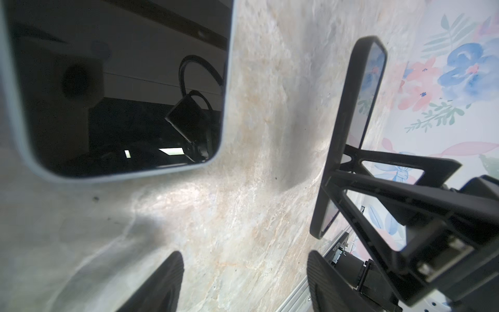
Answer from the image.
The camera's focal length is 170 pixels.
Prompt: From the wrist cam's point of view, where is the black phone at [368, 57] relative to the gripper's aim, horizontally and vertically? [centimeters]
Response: Right 7.9 centimeters, up 9.2 centimeters.

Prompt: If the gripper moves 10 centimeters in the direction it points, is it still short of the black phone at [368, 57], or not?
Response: No.

